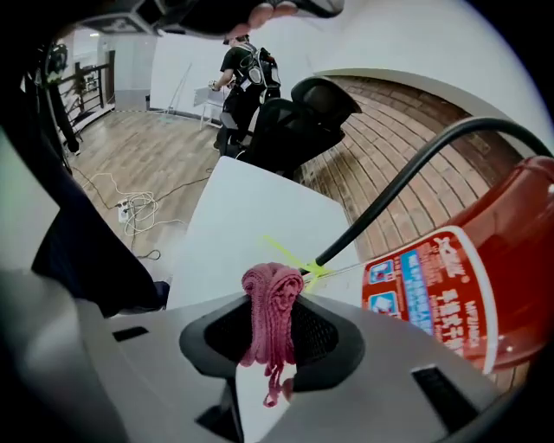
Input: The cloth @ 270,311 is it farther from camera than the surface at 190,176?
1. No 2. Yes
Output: 1. No
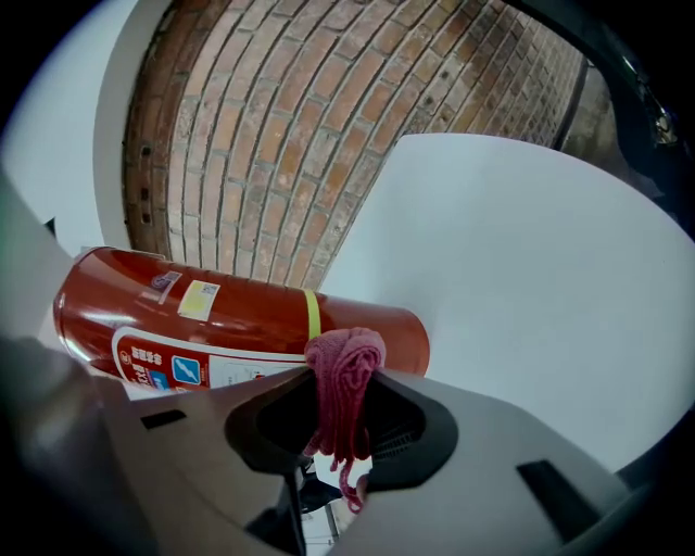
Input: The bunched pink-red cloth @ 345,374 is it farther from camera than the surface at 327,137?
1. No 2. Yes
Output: 1. No
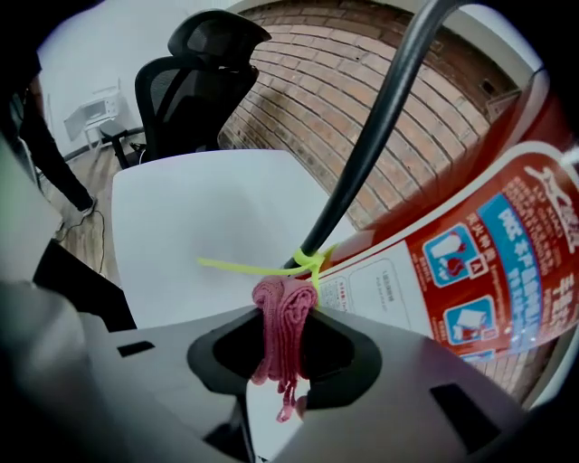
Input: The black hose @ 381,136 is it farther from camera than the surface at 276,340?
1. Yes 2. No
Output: 2. No
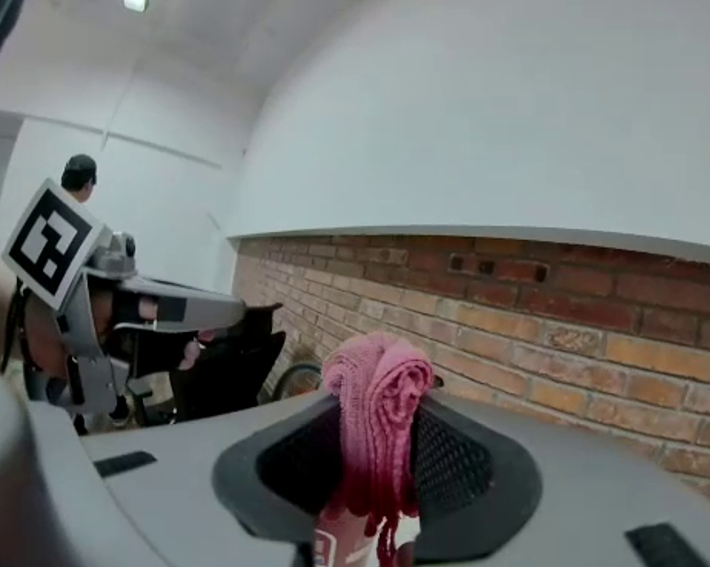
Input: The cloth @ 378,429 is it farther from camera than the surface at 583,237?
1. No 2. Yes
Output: 1. No
